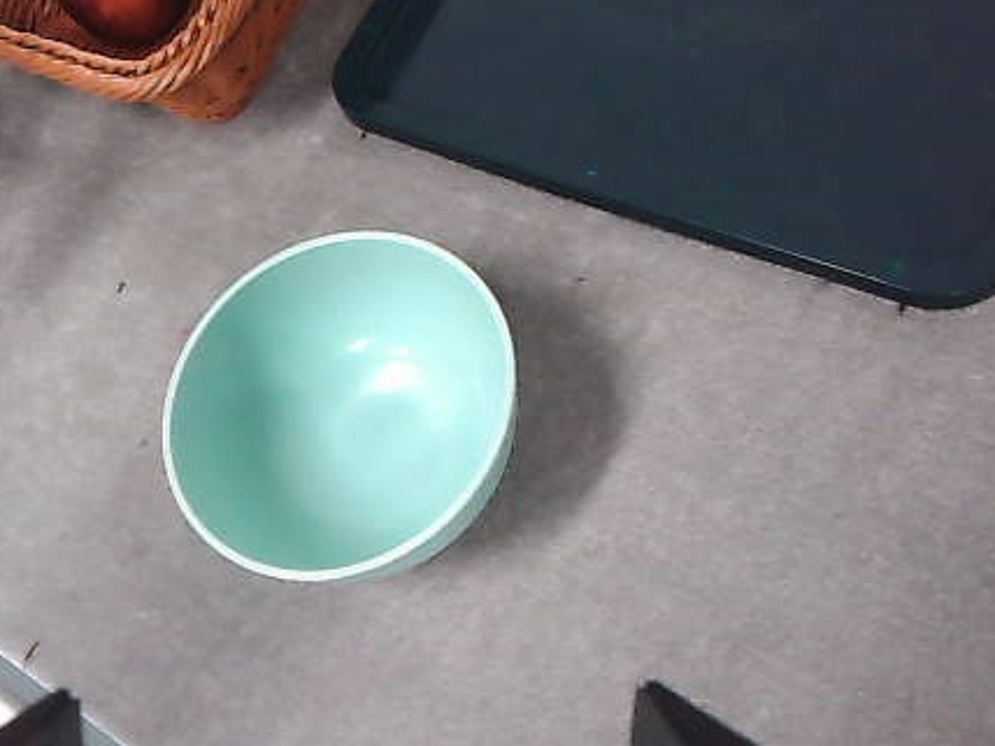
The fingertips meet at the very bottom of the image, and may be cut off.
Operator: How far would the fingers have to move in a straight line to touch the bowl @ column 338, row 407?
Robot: My estimate: 27.4 centimeters.
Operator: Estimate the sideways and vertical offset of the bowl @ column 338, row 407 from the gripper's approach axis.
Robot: Move the gripper 0.7 centimeters left and 4.8 centimeters down.
